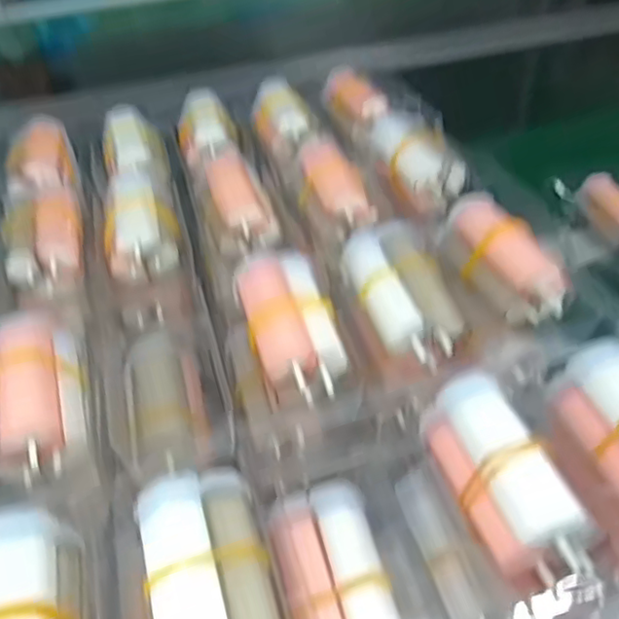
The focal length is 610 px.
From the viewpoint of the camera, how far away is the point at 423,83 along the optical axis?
1.56 metres

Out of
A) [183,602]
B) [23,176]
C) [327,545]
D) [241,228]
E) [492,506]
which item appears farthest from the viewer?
[23,176]

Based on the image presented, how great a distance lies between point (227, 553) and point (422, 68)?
157.0 centimetres

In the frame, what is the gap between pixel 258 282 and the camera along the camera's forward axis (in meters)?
0.26

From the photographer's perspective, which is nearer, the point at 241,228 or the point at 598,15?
the point at 241,228

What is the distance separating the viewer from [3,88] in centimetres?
156.3

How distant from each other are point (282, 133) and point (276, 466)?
219mm

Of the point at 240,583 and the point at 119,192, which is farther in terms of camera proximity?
the point at 119,192

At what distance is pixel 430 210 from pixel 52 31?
4.957 feet

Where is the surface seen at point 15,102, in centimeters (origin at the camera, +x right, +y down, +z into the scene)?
(-77.3, -54.3, 158.9)

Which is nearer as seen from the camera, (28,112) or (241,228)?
(241,228)

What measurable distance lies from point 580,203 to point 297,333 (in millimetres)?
359

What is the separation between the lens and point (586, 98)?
4.975ft

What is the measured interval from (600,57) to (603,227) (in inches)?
47.70

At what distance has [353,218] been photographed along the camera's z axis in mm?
309

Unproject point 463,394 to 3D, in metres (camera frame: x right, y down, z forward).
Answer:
(0.055, 0.030, 0.215)

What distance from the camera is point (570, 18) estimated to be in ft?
4.80

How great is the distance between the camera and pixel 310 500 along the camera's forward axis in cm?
22.7

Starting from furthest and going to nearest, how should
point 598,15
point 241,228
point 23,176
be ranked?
1. point 598,15
2. point 23,176
3. point 241,228

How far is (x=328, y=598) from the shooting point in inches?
8.05

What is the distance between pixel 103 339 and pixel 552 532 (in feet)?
0.77

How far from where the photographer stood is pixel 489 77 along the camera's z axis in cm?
150.0

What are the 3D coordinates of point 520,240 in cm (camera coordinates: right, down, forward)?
(9.4, -3.1, 27.1)
